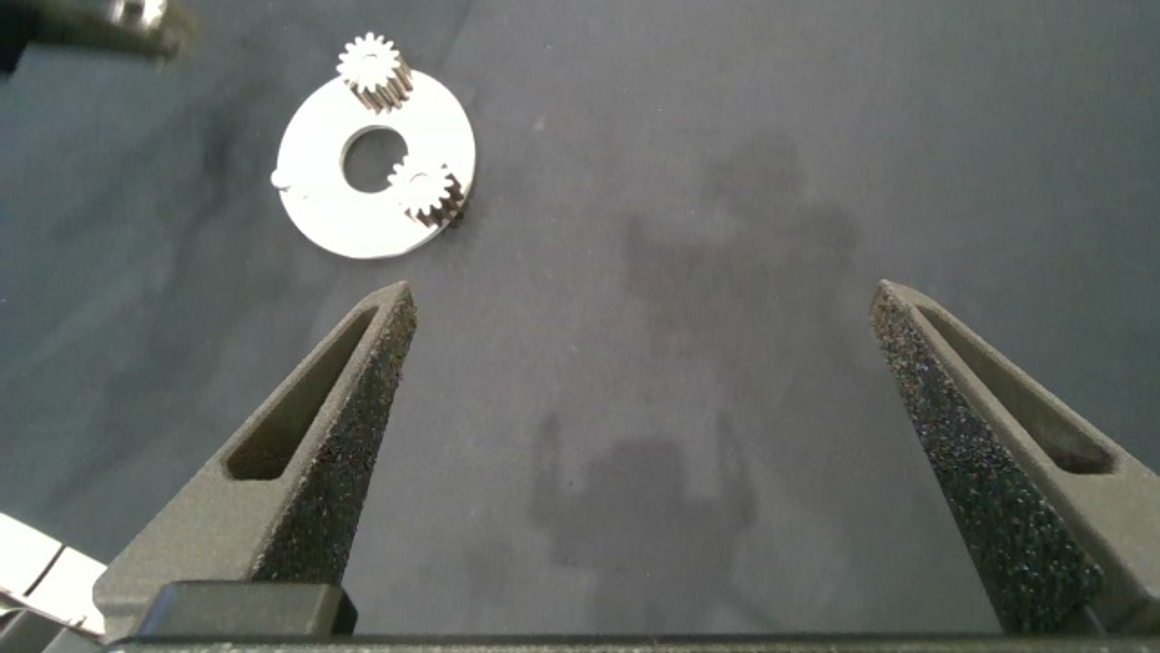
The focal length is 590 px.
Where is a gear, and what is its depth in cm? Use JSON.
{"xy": [372, 69], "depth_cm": 37.4}
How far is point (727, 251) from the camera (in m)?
0.38
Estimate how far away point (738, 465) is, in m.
0.35
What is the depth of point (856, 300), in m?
0.36
